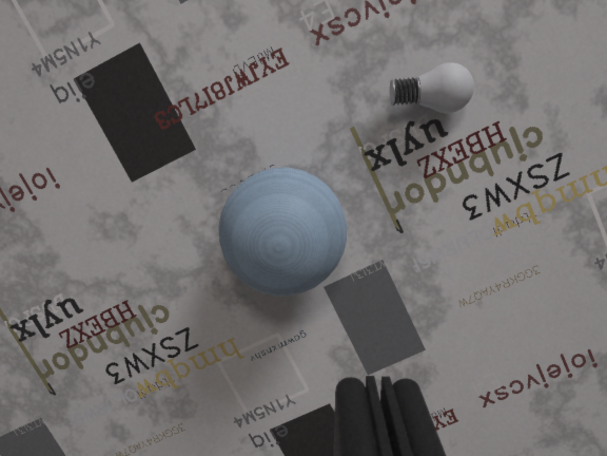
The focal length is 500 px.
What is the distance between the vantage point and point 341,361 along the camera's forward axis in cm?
26.7

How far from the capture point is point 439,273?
0.256 m

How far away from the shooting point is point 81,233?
0.255 meters

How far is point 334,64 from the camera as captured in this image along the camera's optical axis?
0.237 metres

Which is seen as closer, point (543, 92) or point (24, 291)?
point (543, 92)

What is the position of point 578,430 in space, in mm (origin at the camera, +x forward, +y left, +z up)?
(273, -149, -110)

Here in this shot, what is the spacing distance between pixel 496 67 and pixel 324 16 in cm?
8.4

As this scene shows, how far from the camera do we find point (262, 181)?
0.207 metres

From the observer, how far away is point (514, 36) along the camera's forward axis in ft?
0.764

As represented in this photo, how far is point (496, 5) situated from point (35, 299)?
0.269 meters

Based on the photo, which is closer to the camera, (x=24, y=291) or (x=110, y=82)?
(x=110, y=82)

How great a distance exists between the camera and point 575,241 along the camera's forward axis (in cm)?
25.2

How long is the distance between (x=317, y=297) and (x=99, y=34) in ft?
0.540

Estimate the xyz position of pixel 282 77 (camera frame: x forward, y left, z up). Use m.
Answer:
(0.238, 0.010, 0.071)

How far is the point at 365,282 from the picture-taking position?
25.8 centimetres

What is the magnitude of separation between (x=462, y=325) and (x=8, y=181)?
241 millimetres

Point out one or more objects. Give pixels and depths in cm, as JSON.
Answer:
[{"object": "bulb", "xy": [435, 89], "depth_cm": 22.0}, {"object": "ball", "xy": [282, 231], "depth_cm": 19.6}]
